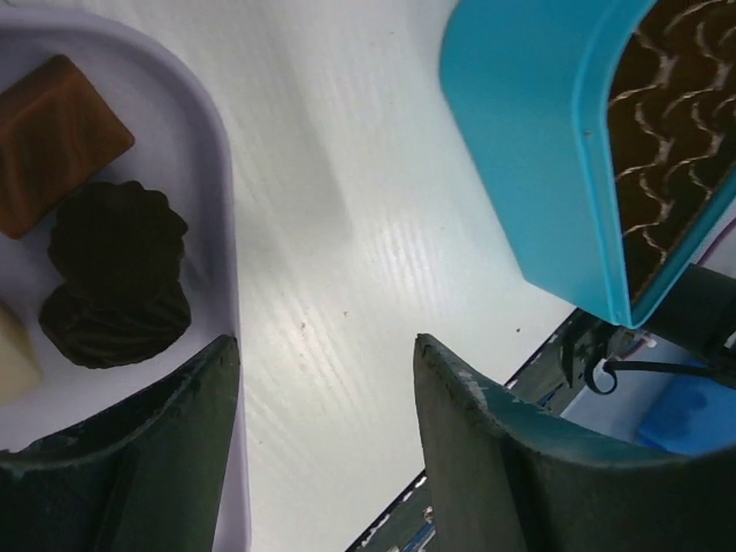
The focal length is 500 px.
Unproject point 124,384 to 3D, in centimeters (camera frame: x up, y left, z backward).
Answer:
(-3.2, 7.3, -14.2)

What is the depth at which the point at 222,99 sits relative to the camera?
128mm

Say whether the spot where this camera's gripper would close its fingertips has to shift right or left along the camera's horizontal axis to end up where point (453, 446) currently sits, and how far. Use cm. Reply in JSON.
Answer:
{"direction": "right", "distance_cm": 3.0}

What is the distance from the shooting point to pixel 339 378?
21.5 centimetres

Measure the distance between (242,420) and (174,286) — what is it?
0.07 metres

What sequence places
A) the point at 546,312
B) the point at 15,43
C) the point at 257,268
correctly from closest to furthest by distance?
the point at 15,43
the point at 257,268
the point at 546,312

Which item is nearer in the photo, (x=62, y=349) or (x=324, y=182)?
(x=62, y=349)

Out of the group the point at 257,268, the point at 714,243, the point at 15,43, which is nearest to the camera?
the point at 15,43

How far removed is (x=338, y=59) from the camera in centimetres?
14.7

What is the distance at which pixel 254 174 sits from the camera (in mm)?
144

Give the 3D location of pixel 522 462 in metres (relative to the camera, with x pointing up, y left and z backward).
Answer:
(-0.024, -0.020, -0.066)

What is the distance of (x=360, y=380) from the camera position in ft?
0.74

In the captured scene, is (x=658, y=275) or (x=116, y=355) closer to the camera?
(x=116, y=355)

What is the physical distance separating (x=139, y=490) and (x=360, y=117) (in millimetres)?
129

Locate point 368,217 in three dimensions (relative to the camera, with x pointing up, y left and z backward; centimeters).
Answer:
(2.1, 0.0, -18.4)

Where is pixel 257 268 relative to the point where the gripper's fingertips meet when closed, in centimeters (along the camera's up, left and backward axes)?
(2.2, 2.3, -1.1)

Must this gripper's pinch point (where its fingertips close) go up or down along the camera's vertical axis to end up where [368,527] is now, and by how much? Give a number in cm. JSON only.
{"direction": "down", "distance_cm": 13.3}

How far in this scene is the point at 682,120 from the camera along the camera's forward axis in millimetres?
227

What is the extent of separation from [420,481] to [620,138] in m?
0.23

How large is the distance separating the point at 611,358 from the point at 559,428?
0.41 m

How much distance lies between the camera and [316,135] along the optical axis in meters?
0.15

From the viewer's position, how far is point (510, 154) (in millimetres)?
190

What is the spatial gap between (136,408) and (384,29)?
129 mm

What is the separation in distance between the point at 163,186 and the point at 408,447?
0.22 metres

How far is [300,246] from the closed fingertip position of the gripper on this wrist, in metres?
0.04

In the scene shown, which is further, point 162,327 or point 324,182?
point 324,182

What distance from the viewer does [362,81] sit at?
156mm
